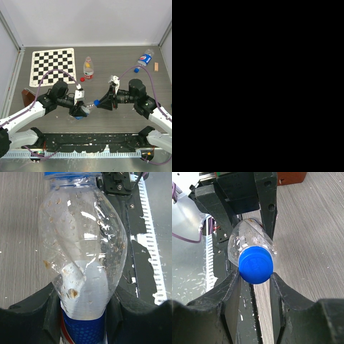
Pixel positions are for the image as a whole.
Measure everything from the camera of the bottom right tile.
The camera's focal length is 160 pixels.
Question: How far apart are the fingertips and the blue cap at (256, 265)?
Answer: 1.8 cm

